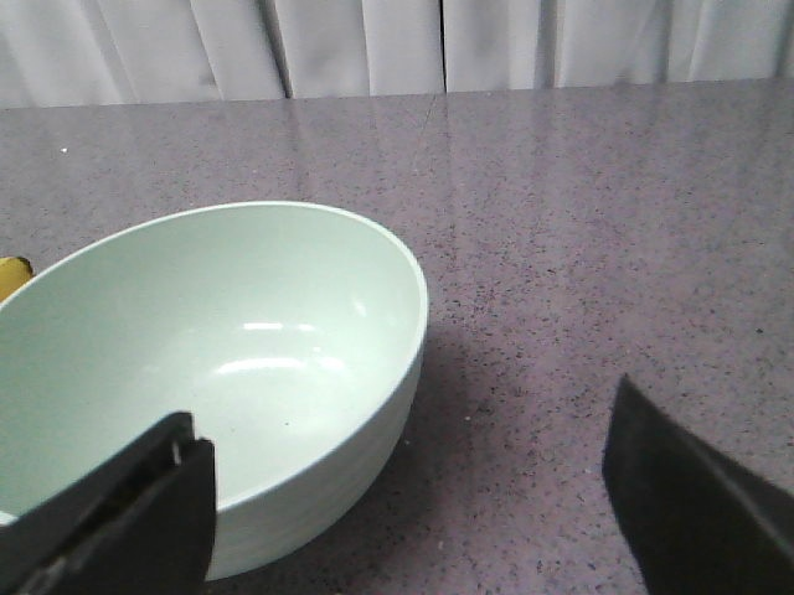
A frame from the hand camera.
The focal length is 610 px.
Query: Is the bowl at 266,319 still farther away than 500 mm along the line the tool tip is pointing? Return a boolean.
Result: false
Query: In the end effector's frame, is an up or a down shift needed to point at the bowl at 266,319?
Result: down
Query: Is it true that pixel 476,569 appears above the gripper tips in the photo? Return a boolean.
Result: false
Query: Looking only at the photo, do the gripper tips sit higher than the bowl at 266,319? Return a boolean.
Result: false
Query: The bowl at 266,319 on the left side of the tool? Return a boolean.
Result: true
